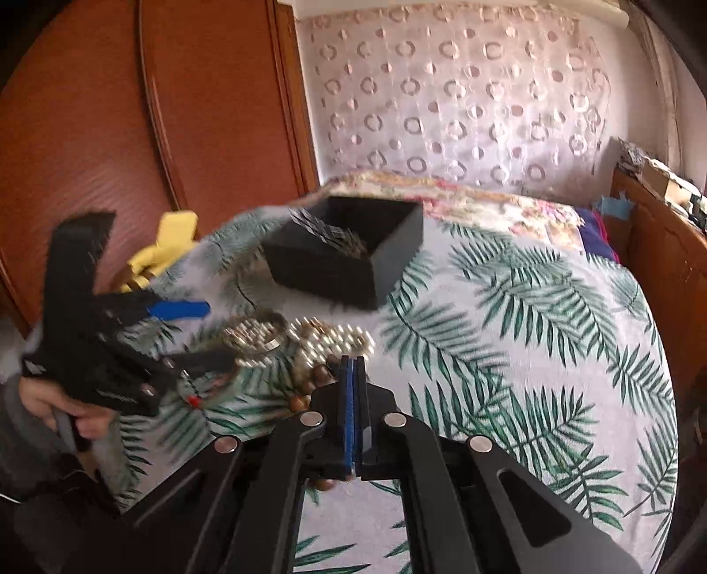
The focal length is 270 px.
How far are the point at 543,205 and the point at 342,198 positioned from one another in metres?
1.240

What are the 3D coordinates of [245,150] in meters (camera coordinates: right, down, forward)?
(-0.467, -0.643, 0.993)

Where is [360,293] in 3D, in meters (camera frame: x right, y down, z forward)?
(0.007, -0.004, 0.231)

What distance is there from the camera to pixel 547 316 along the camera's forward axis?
20.3 centimetres

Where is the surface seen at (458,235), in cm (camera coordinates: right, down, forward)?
(13.7, -8.1, 32.6)

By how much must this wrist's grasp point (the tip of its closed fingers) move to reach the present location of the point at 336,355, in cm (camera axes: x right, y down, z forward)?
(-1.3, 0.8, 7.5)

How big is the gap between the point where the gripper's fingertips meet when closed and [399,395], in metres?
0.064

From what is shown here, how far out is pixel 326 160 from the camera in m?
2.215

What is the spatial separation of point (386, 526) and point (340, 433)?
0.306ft

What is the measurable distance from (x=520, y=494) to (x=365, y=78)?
233.0 centimetres

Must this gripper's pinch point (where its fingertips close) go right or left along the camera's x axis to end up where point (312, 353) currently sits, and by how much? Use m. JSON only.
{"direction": "left", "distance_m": 0.032}

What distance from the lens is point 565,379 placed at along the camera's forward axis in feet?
0.504

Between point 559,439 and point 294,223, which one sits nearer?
point 559,439

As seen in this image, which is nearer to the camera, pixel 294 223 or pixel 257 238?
pixel 294 223

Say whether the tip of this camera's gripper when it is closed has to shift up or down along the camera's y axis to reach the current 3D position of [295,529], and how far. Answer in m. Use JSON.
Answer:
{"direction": "down", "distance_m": 0.017}

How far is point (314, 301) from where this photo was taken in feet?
0.866

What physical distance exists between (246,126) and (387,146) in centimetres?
130.5

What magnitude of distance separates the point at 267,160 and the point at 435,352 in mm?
1253

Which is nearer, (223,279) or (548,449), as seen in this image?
(548,449)

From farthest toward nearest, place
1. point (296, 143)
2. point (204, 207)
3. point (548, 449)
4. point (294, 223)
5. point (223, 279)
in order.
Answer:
point (296, 143) > point (204, 207) > point (223, 279) > point (294, 223) > point (548, 449)

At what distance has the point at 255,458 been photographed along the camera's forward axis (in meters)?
0.065

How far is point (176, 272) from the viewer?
36.5cm

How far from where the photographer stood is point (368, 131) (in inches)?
74.98

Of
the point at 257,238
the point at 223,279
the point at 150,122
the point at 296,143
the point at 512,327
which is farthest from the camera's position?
the point at 296,143

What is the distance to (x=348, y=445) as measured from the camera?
0.241 ft

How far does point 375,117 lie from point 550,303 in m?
2.125

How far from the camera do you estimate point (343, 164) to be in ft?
7.176
